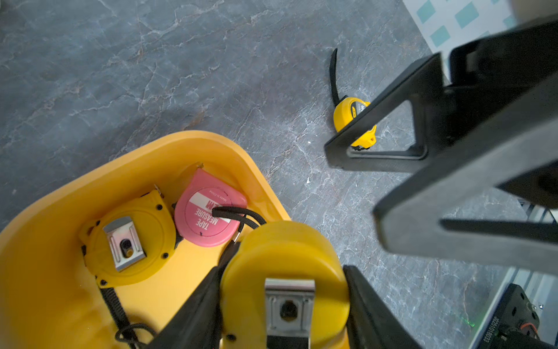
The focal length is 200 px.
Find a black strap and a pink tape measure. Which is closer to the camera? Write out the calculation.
Black strap: pixel (334, 55), depth ≈ 29.4 cm
Pink tape measure: pixel (208, 230), depth ≈ 17.5 cm
Depths: 17.5 < 29.4
Closer to the camera: pink tape measure
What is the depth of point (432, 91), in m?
0.107
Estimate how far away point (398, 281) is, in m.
0.259
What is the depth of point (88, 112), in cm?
18.3
